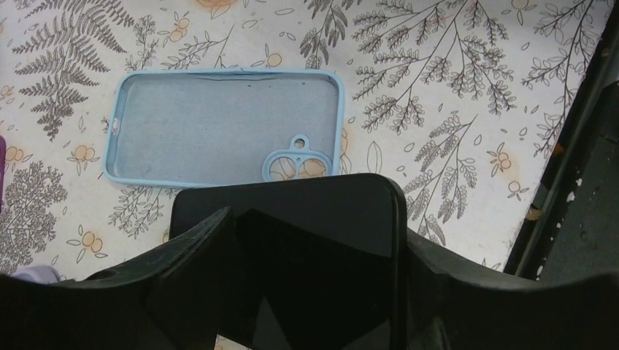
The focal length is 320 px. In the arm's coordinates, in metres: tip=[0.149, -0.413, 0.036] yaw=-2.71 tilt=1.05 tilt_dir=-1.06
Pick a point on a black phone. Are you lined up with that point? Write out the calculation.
Black phone: at (314, 281)
Where the gripper would land, going straight down: (306, 217)
Gap right in the image: about 0.007 m
Gap up in the image: about -0.026 m
Image right, in the arm's axes = (cos(yaw), sin(yaw)) = (cos(-2.71), sin(-2.71)) = (-0.908, -0.418)
Image up, in the arm's axes = (-sin(yaw), cos(yaw)) = (0.418, -0.908)
Move = gap right * image right + gap up * image up = 0.007 * (-0.908, -0.418) + (-0.026) * (0.418, -0.908) = (-0.017, 0.021) m
New position = tip + move = (0.149, -0.413) + (-0.017, 0.021) = (0.132, -0.392) m
Distance to move = sqrt((-0.017)^2 + 0.021^2) = 0.027 m
Lined up (within 0.02 m)? 0.027 >= 0.02, so no
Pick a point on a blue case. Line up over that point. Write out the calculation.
Blue case: at (213, 127)
Where the gripper would land, going straight down: (306, 217)
Gap right in the image: about -0.066 m
Gap up in the image: about 0.059 m
Image right, in the arm's axes = (cos(yaw), sin(yaw)) = (cos(-2.71), sin(-2.71)) = (-0.908, -0.418)
Image up, in the arm's axes = (-sin(yaw), cos(yaw)) = (0.418, -0.908)
Move = gap right * image right + gap up * image up = -0.066 * (-0.908, -0.418) + 0.059 * (0.418, -0.908) = (0.085, -0.026) m
New position = tip + move = (0.149, -0.413) + (0.085, -0.026) = (0.234, -0.439) m
Distance to move = sqrt(0.085^2 + (-0.026)^2) = 0.089 m
Lined up before moving (within 0.02 m)? 0.089 >= 0.02, so no
